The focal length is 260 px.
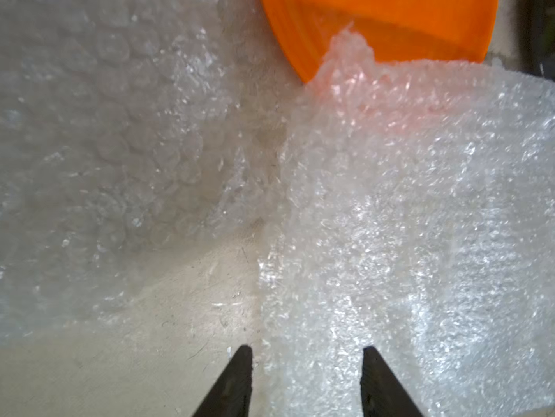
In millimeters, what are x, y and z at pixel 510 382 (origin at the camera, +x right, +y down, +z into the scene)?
(242, 169, 241)

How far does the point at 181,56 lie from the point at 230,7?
3.2cm

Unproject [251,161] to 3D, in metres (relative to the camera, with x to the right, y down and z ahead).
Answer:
(-0.013, -0.023, 0.140)

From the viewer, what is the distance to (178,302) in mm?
142

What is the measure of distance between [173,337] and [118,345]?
2.4cm

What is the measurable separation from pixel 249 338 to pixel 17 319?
0.339 feet

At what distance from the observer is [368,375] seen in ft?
0.266

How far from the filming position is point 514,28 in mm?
175

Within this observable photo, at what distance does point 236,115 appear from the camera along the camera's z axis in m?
0.135

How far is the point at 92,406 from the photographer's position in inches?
5.46

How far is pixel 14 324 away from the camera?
0.408 ft

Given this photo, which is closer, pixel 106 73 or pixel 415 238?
pixel 106 73

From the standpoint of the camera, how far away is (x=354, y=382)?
182 mm

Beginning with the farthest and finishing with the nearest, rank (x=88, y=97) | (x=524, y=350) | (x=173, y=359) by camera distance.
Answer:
(x=524, y=350), (x=173, y=359), (x=88, y=97)

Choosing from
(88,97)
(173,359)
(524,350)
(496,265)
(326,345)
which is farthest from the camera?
(524,350)

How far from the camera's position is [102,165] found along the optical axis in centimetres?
12.4

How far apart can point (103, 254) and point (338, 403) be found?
0.572 ft

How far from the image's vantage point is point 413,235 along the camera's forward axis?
0.170 meters

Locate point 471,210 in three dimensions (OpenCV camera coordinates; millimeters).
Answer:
(145, 1, 180)

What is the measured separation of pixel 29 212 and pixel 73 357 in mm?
66

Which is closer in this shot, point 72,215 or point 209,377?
point 72,215

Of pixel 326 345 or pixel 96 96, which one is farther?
pixel 326 345

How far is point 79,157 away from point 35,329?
0.074 metres
